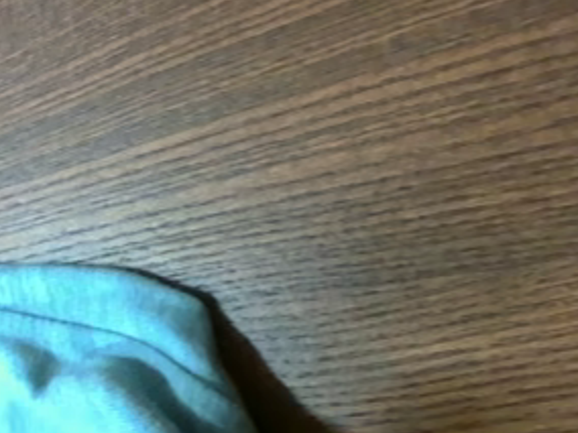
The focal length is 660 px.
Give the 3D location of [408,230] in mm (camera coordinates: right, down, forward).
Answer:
(22, 3, 120)

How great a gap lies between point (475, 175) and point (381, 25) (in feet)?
0.113

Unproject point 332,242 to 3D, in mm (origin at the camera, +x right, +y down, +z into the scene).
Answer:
(8, 5, 126)

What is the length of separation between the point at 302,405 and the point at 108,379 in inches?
1.62

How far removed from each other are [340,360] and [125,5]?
3.76 inches

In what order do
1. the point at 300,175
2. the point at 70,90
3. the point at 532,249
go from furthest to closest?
1. the point at 70,90
2. the point at 300,175
3. the point at 532,249

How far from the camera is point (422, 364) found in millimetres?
116

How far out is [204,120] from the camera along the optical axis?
0.142 meters

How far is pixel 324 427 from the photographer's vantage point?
0.123 meters

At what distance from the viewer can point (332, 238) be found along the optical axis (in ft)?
0.415

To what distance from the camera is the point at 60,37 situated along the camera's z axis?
6.43 inches

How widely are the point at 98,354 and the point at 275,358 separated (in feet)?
0.135

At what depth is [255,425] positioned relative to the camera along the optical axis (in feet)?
0.423

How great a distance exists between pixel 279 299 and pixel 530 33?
2.61 inches

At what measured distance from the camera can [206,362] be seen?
0.131 m

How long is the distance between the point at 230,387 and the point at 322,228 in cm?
3.7

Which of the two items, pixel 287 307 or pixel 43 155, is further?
pixel 43 155

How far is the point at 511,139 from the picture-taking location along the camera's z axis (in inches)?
4.50

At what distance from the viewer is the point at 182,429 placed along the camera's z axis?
0.127 meters

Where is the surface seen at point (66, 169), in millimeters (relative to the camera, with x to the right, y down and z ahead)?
(-53, -11, 158)

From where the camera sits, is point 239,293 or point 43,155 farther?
point 43,155

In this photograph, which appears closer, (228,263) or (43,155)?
(228,263)

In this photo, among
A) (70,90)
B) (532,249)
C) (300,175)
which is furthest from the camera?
(70,90)
